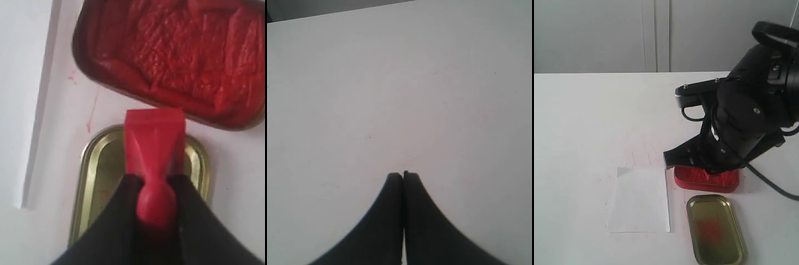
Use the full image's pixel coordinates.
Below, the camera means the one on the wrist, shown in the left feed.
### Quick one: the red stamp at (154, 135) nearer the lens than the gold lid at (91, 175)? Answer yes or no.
yes

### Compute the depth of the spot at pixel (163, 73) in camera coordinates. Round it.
9 inches

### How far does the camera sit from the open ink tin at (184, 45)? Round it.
9 inches

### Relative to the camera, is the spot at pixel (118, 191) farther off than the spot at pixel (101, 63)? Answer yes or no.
no

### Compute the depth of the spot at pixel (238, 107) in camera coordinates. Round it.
9 inches

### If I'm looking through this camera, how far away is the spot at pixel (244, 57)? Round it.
9 inches

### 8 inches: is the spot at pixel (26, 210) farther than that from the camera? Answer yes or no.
yes

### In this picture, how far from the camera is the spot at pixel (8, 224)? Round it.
10 inches

